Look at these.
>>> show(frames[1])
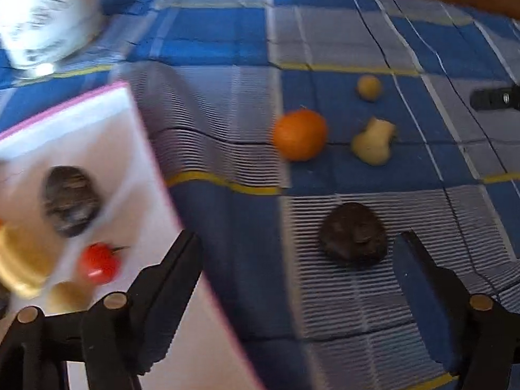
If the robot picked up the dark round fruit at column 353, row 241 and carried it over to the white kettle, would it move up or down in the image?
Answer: up
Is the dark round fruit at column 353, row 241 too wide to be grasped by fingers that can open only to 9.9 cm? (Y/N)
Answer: N
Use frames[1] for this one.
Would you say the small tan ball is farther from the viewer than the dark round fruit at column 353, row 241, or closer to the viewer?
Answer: farther
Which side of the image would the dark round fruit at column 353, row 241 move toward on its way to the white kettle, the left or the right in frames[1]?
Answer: left
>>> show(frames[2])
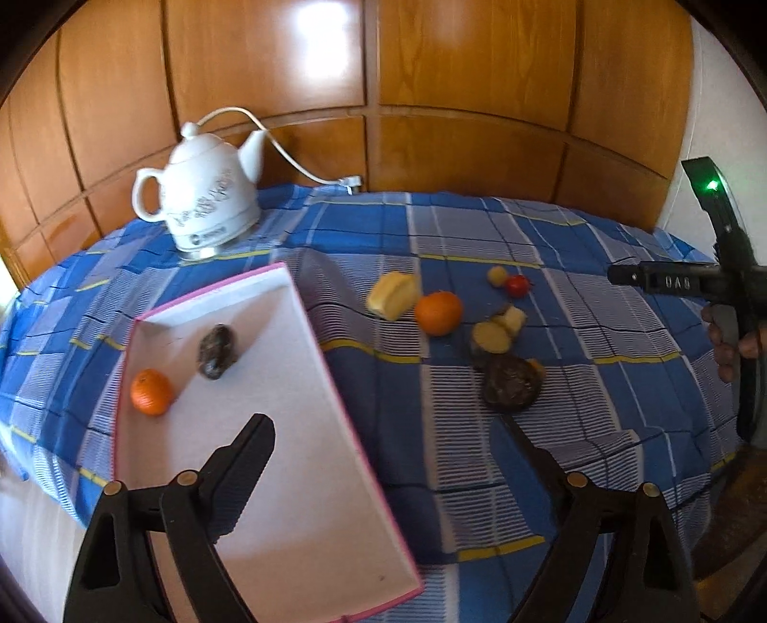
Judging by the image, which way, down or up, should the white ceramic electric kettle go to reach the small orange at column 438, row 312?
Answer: down
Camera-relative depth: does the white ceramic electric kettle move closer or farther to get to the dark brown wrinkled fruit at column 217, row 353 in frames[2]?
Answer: closer
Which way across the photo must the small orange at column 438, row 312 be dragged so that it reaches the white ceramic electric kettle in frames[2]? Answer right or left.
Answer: left
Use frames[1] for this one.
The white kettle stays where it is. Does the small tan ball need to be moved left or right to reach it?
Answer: left
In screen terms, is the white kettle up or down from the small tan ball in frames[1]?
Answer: up
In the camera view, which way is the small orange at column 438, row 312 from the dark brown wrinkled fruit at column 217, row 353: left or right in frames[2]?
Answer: right
